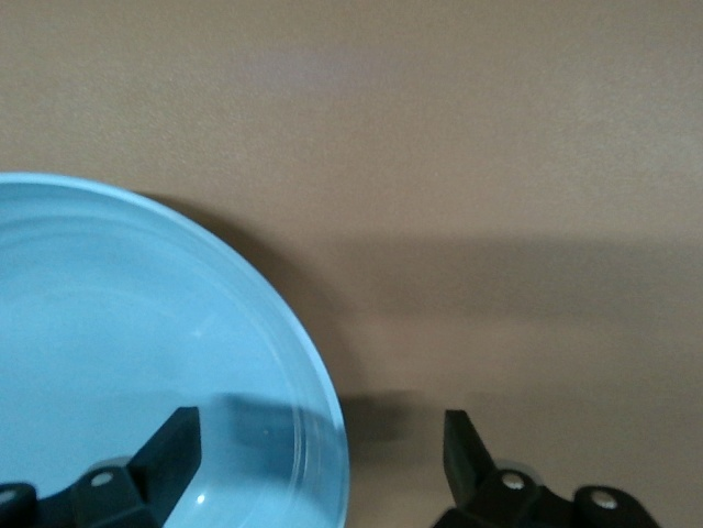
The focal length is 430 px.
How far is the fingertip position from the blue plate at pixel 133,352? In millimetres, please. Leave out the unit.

77

